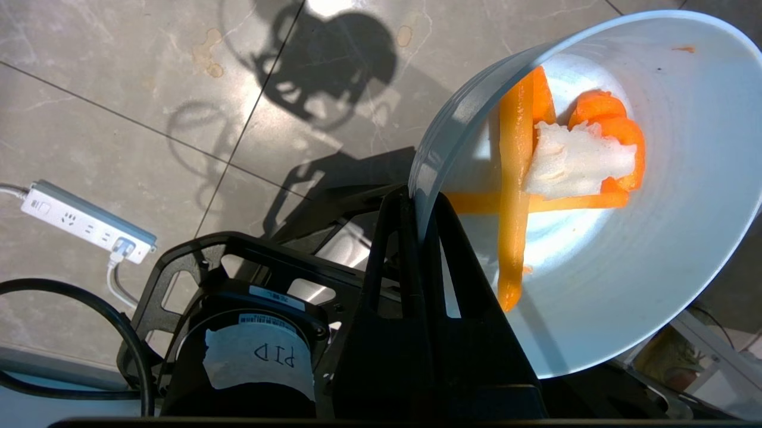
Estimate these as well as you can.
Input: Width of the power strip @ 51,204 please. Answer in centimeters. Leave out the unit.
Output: 6.4
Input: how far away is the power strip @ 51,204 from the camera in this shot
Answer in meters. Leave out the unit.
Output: 0.683
